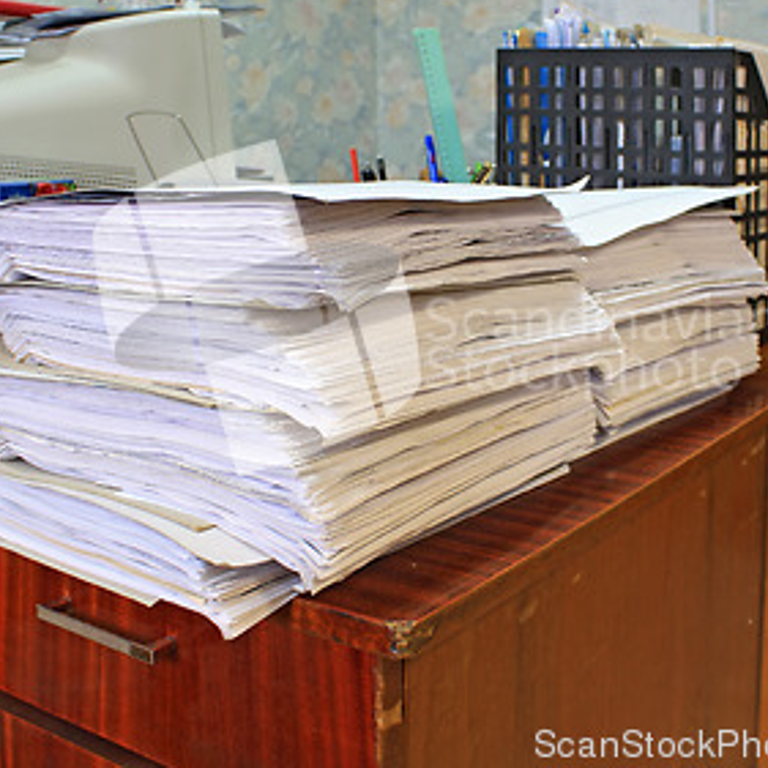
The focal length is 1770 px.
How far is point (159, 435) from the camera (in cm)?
102.3
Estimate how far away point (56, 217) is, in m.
1.06
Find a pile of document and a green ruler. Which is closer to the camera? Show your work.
Pile of document: pixel (307, 373), depth ≈ 96.8 cm
Green ruler: pixel (441, 107), depth ≈ 161.5 cm
Compare the depths: 96.8 < 161.5
Closer to the camera: pile of document
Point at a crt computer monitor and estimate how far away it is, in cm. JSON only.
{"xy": [77, 107], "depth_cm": 196.0}
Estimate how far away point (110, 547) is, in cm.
102.8
